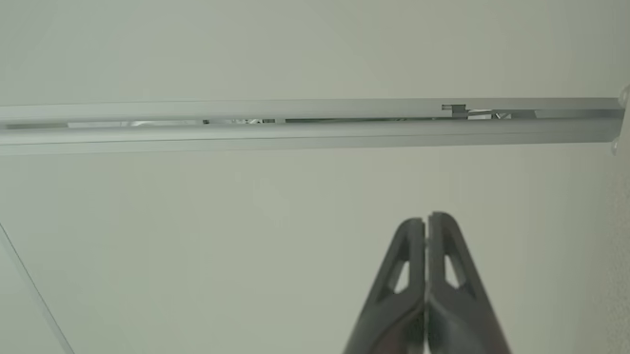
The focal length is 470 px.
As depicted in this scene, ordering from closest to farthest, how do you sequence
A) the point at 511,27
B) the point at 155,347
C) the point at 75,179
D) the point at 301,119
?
the point at 511,27, the point at 301,119, the point at 75,179, the point at 155,347

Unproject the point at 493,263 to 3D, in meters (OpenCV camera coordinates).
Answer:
(0.300, 0.148, 0.756)

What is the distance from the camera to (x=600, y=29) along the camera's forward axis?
54.8 centimetres

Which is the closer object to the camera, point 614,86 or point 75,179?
point 614,86

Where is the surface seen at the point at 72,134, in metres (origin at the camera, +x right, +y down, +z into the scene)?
(-0.354, -0.063, 0.797)

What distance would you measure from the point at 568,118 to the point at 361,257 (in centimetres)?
41.2

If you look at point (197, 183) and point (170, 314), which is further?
point (170, 314)

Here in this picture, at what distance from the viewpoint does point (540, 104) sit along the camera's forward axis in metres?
0.62

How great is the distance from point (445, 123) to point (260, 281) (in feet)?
1.48

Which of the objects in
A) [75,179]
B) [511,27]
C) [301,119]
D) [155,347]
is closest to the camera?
[511,27]

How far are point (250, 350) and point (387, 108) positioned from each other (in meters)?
0.60

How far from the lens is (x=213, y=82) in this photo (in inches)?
28.07

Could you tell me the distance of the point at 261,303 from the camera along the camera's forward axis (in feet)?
3.02

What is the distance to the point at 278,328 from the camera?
0.94 meters

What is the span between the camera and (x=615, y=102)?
58.7 cm

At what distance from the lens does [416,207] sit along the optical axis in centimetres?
73.8

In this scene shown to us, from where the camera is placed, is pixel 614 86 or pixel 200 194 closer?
pixel 614 86

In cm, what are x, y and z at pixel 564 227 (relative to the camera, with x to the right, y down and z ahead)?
(40.2, 8.3, 69.7)

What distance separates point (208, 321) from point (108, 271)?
0.20 m

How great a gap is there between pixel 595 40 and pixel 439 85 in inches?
8.49

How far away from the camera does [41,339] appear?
1098mm

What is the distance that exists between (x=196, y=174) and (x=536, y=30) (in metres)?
0.55

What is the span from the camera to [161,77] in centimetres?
72.6
